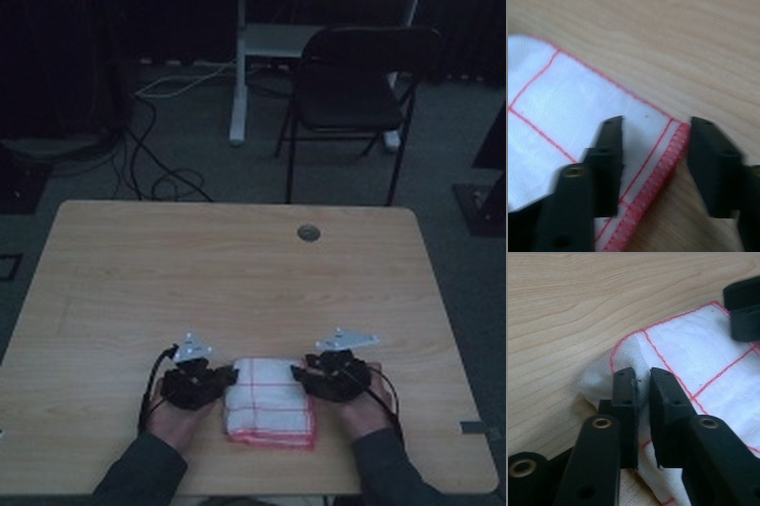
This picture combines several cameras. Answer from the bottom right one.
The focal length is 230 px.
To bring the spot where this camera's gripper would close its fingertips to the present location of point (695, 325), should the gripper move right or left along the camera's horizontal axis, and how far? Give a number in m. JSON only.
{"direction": "right", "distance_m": 0.037}

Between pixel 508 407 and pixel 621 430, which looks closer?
pixel 621 430

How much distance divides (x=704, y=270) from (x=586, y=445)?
255 mm

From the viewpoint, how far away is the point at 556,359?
125 millimetres

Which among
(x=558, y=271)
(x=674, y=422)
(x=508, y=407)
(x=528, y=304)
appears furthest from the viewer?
(x=558, y=271)

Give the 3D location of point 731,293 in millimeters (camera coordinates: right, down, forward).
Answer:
(73, -66, 176)

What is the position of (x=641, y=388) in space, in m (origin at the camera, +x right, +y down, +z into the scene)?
(0.003, 0.004, 0.100)

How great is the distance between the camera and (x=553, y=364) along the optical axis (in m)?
0.123

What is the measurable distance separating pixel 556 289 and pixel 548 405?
3.44 inches

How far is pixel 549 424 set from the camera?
4.16 inches

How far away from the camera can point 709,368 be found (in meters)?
0.132

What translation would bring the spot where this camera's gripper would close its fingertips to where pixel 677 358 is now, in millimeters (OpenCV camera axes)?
(20, -18, 11)

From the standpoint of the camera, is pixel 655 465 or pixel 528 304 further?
pixel 528 304

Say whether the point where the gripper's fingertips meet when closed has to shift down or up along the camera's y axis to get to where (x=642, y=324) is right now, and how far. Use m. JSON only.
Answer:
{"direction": "up", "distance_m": 0.047}

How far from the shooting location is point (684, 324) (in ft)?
0.483

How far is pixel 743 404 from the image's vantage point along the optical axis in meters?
0.126

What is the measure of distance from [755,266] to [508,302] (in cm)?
32.1

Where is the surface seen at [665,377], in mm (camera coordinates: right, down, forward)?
(13, -1, 95)

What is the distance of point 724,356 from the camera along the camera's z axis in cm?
14.7

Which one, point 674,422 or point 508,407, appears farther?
point 508,407

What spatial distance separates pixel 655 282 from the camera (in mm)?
204

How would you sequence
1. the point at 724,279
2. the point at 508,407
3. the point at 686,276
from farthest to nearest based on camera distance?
the point at 724,279
the point at 686,276
the point at 508,407

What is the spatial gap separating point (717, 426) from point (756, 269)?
32.6cm

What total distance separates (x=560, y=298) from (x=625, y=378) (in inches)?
3.59

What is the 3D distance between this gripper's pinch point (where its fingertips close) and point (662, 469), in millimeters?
39

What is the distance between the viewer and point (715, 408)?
0.116m

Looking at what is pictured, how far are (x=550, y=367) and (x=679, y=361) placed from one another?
7.0cm
